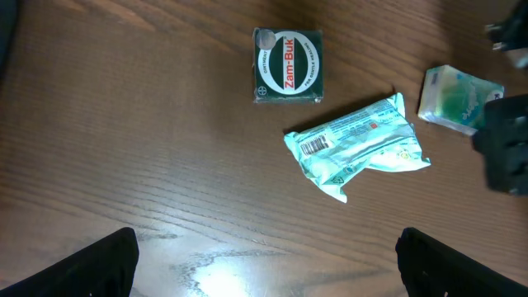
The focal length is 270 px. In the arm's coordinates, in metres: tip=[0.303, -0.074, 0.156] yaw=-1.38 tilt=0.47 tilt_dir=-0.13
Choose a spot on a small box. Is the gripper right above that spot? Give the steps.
Small box: at (457, 98)
Where the gripper would land: (237, 182)
Offset right in the picture ~ 0.210 m
Offset up in the picture ~ 0.084 m
Picture right, in the arm's axes = (cos(yaw), sin(yaw)) = (cos(-1.38), sin(-1.38)) = (0.190, -0.982)
Picture up, in the arm's axes = (-sin(yaw), cos(yaw)) = (0.982, 0.190)
Move = offset right * picture right + offset up * picture up = 0.210 * (0.190, -0.982) + 0.084 * (0.982, 0.190) = (0.122, -0.190) m
Goal = tip + move = (0.303, -0.074) + (0.122, -0.190) = (0.425, -0.264) m
Distance to move = sqrt(0.122**2 + (-0.190)**2) = 0.226 m
Lined up (within 0.02 m)? 0.226 >= 0.02, so no
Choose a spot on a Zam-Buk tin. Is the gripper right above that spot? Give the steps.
Zam-Buk tin: at (287, 67)
Where the gripper would land: (237, 182)
Offset right in the picture ~ 0.041 m
Offset up in the picture ~ 0.105 m
Picture right, in the arm's axes = (cos(yaw), sin(yaw)) = (cos(-1.38), sin(-1.38)) = (0.190, -0.982)
Picture up, in the arm's axes = (-sin(yaw), cos(yaw)) = (0.982, 0.190)
Move = offset right * picture right + offset up * picture up = 0.041 * (0.190, -0.982) + 0.105 * (0.982, 0.190) = (0.111, -0.020) m
Goal = tip + move = (0.303, -0.074) + (0.111, -0.020) = (0.414, -0.094) m
Distance to move = sqrt(0.111**2 + (-0.020)**2) = 0.113 m
Lined up (within 0.02 m)? 0.113 >= 0.02, so no
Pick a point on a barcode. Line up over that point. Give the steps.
Barcode: at (313, 148)
Where the gripper would land: (237, 182)
Offset right in the picture ~ 0.067 m
Offset up in the picture ~ 0.034 m
Picture right, in the arm's axes = (cos(yaw), sin(yaw)) = (cos(-1.38), sin(-1.38)) = (0.190, -0.982)
Picture up, in the arm's axes = (-sin(yaw), cos(yaw)) = (0.982, 0.190)
Move = offset right * picture right + offset up * picture up = 0.067 * (0.190, -0.982) + 0.034 * (0.982, 0.190) = (0.046, -0.059) m
Goal = tip + move = (0.303, -0.074) + (0.046, -0.059) = (0.349, -0.133) m
Distance to move = sqrt(0.046**2 + (-0.059)**2) = 0.075 m
Lined up to begin with (within 0.02 m)? 0.075 >= 0.02, so no
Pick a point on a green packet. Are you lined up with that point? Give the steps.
Green packet: at (359, 148)
Where the gripper would land: (237, 182)
Offset right in the picture ~ 0.105 m
Offset up in the picture ~ 0.035 m
Picture right, in the arm's axes = (cos(yaw), sin(yaw)) = (cos(-1.38), sin(-1.38)) = (0.190, -0.982)
Picture up, in the arm's axes = (-sin(yaw), cos(yaw)) = (0.982, 0.190)
Move = offset right * picture right + offset up * picture up = 0.105 * (0.190, -0.982) + 0.035 * (0.982, 0.190) = (0.054, -0.096) m
Goal = tip + move = (0.303, -0.074) + (0.054, -0.096) = (0.357, -0.170) m
Distance to move = sqrt(0.054**2 + (-0.096)**2) = 0.110 m
Lined up (within 0.02 m)? 0.110 >= 0.02, so no
